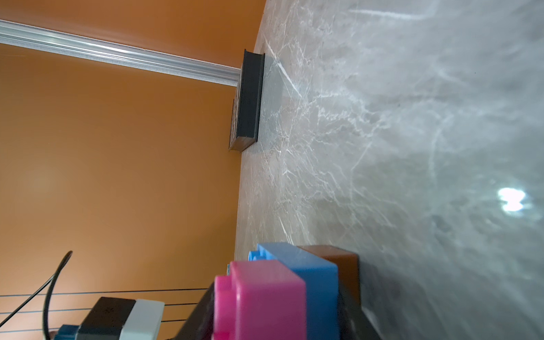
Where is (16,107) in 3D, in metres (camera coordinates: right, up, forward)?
(-0.664, 0.151, 0.609)

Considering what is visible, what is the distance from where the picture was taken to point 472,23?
6.4 cm

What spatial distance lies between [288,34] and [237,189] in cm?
50.5

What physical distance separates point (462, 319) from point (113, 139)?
0.780 meters

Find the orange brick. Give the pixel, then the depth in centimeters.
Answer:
(349,274), 10.5 centimeters

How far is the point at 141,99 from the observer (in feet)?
2.242

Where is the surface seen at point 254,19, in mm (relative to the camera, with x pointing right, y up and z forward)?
(-43, 347, 557)

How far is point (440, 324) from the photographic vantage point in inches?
2.65

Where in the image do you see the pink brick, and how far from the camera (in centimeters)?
(262,316), 6.4 centimeters

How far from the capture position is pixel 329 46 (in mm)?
156

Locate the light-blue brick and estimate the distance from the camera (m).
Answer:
(315, 281), 0.083 m

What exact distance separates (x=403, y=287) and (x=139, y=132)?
0.743 meters

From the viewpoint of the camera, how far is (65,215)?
612 mm

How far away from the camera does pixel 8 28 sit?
61.3 cm

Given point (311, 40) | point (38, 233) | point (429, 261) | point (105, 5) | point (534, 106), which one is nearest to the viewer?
point (534, 106)

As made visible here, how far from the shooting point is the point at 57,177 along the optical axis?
0.615 meters

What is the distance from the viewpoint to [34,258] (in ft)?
1.942

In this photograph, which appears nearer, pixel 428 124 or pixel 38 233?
pixel 428 124

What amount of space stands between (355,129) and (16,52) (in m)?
0.928

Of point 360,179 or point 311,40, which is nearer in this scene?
point 360,179
